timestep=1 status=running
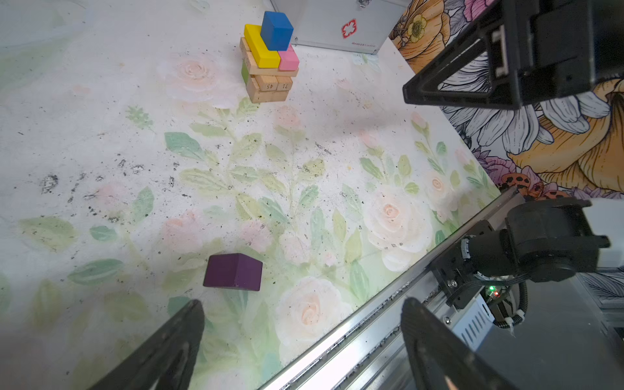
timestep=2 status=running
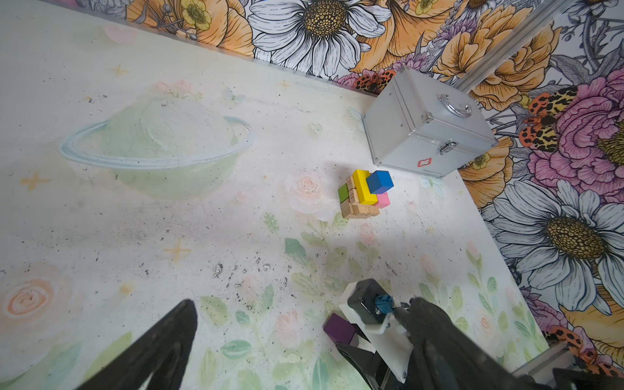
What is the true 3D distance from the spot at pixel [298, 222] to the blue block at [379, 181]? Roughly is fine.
16cm.
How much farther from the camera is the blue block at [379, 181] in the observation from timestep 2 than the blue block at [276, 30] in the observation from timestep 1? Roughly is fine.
10cm.
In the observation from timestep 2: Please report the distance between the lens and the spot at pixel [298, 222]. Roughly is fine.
39cm.
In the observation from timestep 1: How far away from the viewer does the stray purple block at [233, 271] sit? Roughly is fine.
21cm.
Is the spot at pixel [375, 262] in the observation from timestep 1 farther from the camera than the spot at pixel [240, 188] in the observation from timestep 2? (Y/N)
N.
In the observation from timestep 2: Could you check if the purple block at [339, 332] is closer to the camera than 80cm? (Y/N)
Y.
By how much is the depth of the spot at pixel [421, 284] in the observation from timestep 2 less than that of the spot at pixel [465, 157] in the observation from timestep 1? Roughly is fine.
8cm.
